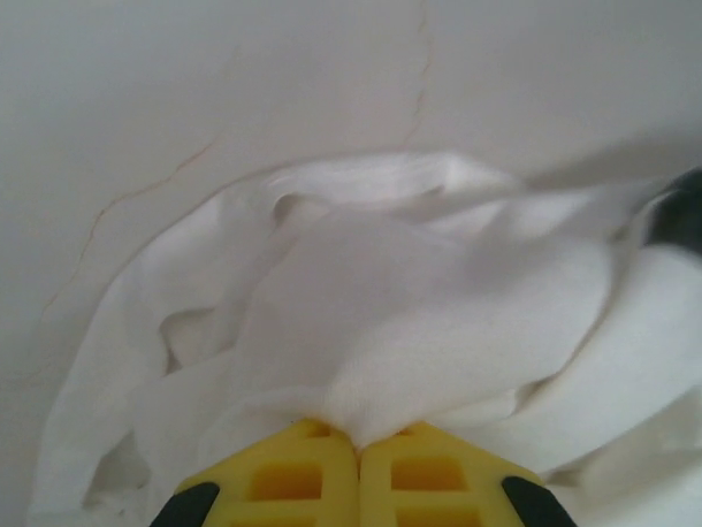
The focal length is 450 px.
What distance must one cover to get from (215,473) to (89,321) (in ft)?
0.575

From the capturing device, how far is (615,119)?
0.869ft

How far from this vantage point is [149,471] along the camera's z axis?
0.608 feet

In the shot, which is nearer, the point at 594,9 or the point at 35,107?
the point at 35,107

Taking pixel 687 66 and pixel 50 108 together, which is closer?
pixel 50 108

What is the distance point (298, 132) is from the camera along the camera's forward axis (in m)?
0.252

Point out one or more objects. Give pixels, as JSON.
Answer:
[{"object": "white t-shirt", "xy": [421, 287]}]

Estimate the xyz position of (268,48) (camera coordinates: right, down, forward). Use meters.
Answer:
(-0.050, -0.130, 0.273)

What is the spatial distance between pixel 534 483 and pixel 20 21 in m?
0.356

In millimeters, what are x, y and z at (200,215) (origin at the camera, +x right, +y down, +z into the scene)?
(-76, -24, 229)

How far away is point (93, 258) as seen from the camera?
0.728 feet

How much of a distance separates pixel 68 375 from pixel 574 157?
0.280m

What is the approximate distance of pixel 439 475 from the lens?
0.073 meters

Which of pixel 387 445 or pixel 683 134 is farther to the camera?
pixel 683 134

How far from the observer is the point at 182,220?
0.228 meters

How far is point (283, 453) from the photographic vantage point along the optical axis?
7.3 cm

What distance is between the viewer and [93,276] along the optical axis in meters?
0.218

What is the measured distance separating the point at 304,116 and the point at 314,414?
208 millimetres
